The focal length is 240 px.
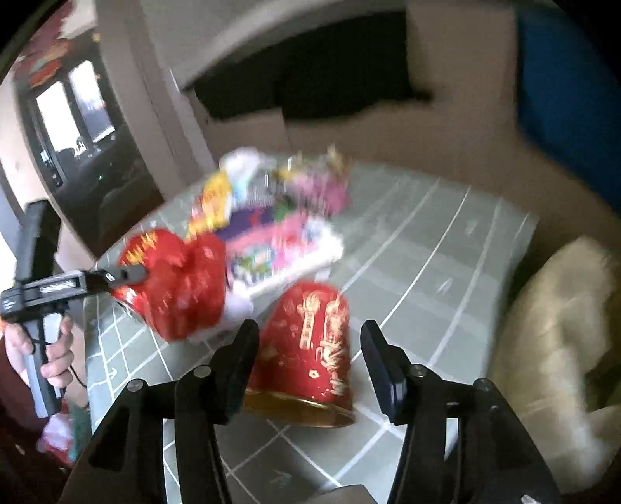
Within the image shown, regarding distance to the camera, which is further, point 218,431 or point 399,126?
point 399,126

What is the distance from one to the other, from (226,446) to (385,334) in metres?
0.15

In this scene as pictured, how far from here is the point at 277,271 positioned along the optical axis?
0.22m

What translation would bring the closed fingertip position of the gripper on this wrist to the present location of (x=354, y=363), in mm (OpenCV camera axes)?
(31, 35, 30)

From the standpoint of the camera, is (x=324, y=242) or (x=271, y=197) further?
(x=271, y=197)

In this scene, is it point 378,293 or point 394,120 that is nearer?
point 378,293

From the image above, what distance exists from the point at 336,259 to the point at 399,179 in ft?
0.61

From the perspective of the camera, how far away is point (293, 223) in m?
0.25

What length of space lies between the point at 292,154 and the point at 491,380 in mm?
532

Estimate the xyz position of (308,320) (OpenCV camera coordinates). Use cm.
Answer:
(-0.1, 3.0, 12.3)

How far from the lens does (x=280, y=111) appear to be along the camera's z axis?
1.415ft

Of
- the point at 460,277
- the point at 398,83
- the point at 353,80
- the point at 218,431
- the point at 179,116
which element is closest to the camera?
the point at 218,431

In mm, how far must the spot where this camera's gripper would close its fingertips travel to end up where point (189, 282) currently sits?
104

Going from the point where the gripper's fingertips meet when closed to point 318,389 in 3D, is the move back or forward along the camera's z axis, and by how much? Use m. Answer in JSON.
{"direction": "back", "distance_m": 0.035}

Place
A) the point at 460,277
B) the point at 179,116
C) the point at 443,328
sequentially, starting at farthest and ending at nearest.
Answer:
1. the point at 179,116
2. the point at 460,277
3. the point at 443,328

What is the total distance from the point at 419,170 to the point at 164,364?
416 mm

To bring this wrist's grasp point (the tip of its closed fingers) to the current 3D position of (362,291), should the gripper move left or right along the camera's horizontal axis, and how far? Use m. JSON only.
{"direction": "right", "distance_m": 0.045}

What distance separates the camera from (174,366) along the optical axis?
0.596ft

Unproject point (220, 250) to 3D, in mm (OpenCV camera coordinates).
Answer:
(-75, -11, 191)

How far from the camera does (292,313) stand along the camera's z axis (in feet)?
0.42

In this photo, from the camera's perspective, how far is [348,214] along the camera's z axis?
0.939ft

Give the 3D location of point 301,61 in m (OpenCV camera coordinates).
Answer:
(-0.014, -0.343, 0.299)

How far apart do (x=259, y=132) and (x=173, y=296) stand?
1.707 feet

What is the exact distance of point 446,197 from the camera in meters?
0.27

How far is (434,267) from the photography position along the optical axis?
0.20 metres

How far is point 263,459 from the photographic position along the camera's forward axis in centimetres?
11.8

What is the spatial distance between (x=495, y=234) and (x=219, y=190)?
32.5 cm
